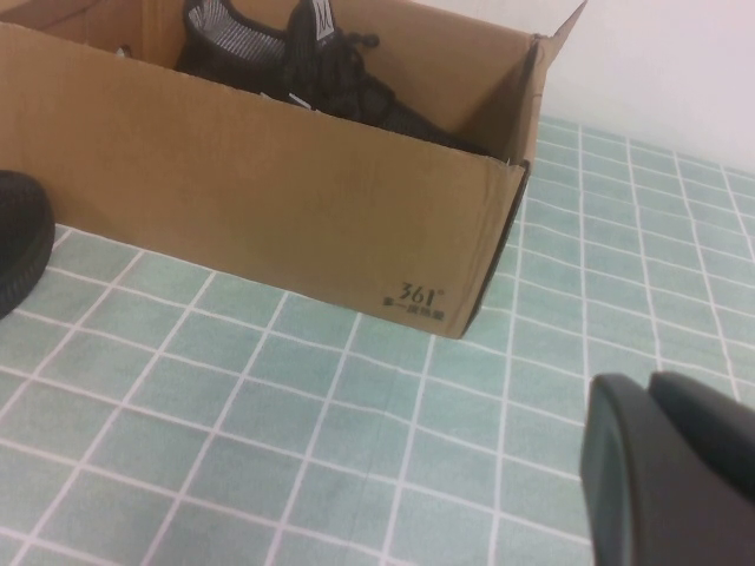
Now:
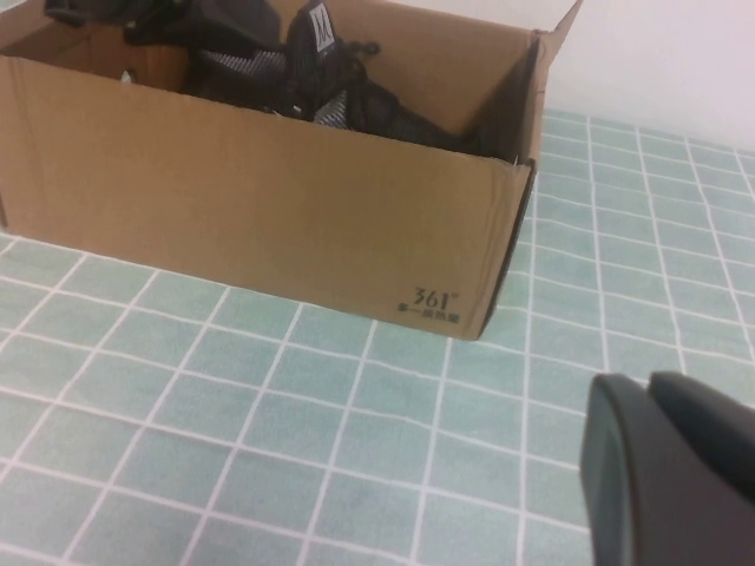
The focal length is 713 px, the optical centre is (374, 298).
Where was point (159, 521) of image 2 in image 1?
[132, 503]
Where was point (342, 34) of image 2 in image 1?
[342, 25]
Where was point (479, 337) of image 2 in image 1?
[462, 336]
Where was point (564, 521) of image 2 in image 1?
[537, 522]
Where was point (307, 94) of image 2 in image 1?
[304, 82]
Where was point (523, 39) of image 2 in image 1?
[522, 43]
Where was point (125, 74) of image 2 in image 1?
[120, 50]
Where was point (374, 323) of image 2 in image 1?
[358, 316]
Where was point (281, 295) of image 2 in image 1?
[266, 283]
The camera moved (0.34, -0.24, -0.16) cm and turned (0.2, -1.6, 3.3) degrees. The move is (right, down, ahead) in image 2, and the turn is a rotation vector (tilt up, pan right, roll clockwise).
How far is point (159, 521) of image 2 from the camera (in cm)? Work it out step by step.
Same point in image 1: (132, 503)
Lens distortion: small
Without the rotation = (132, 503) rotated by (-0.2, 1.6, -3.3) degrees = (166, 517)
Parallax in x = 166 - 159 = 7 px, too small to triangulate
Estimated depth ~ 32.0 cm
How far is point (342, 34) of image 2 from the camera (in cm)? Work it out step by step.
Same point in image 1: (342, 25)
Lens distortion: small
Without the rotation = (342, 25) rotated by (-0.2, 1.6, -3.3) degrees = (346, 30)
Parallax in x = 346 - 342 = 4 px, too small to triangulate
Estimated depth ~ 54.0 cm
